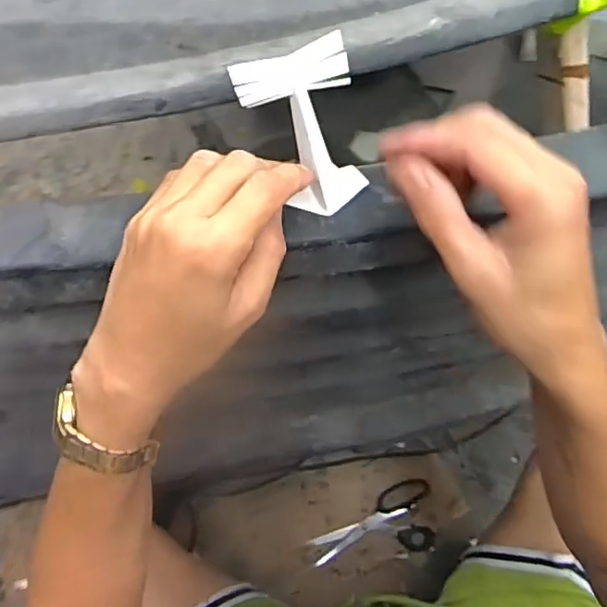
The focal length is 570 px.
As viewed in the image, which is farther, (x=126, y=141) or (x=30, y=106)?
(x=126, y=141)

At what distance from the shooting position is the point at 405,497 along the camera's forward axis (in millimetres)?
944

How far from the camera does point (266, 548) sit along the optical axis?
0.937 m

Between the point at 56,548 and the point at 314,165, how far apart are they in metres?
0.276

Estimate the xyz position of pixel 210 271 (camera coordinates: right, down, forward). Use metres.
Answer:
(-0.041, -0.014, 0.250)

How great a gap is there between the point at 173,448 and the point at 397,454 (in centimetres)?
48.3

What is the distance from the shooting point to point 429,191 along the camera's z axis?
0.249 m

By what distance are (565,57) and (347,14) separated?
13.5cm

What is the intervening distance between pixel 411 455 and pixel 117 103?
0.820 m

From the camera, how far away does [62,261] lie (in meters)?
0.298

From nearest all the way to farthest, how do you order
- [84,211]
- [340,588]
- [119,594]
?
[84,211], [119,594], [340,588]

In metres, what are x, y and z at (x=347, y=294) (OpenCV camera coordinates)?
(0.029, -0.006, 0.372)

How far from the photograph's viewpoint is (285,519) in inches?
37.25

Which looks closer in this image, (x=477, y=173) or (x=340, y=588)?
(x=477, y=173)

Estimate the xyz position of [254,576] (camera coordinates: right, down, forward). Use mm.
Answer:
(-79, 442, 927)

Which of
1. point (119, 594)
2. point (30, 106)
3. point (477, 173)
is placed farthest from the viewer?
point (119, 594)

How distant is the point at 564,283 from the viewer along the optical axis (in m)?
0.242

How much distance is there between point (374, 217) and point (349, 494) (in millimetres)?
730

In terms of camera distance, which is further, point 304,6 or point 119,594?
point 119,594

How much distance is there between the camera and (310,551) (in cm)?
93.4

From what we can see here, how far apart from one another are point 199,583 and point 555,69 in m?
0.714

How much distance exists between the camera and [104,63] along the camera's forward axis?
277 millimetres

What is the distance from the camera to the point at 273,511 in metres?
0.949
